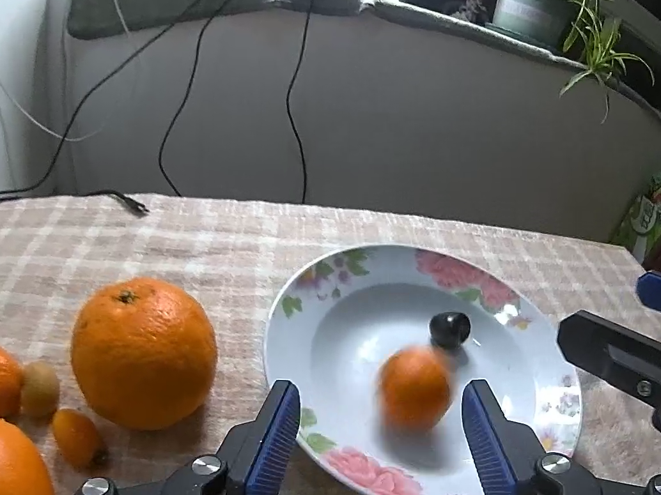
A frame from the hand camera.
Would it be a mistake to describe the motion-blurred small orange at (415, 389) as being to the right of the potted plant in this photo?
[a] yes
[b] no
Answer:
a
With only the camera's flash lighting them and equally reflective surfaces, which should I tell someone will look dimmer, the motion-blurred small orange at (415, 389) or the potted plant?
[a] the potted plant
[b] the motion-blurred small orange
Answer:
a
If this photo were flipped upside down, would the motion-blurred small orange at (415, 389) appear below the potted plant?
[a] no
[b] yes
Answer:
a
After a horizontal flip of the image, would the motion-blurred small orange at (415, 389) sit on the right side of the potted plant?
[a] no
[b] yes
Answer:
b
